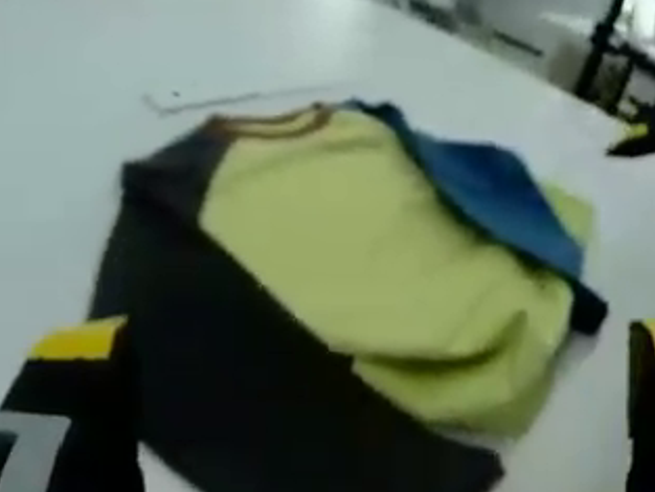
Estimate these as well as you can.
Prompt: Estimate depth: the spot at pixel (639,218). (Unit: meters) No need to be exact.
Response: around 0.43 m

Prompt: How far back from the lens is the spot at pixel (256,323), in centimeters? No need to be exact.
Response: around 23 cm

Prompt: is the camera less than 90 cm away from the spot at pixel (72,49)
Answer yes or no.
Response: yes

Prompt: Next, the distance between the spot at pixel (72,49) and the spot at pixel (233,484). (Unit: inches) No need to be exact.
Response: around 22 in

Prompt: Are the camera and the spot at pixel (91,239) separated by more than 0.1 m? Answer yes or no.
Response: yes

